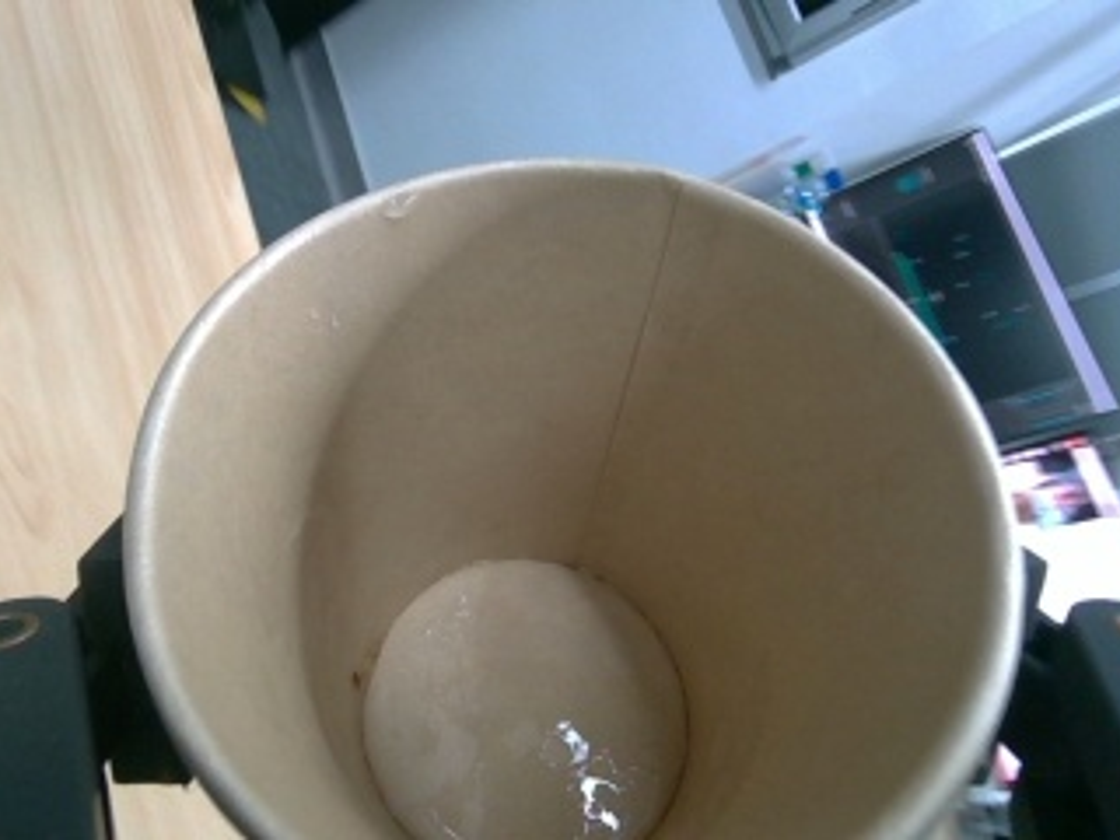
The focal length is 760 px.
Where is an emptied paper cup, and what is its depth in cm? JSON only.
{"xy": [554, 362], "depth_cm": 11.9}
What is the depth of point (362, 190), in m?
1.72
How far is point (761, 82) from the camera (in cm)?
129.0
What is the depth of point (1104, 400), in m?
1.41
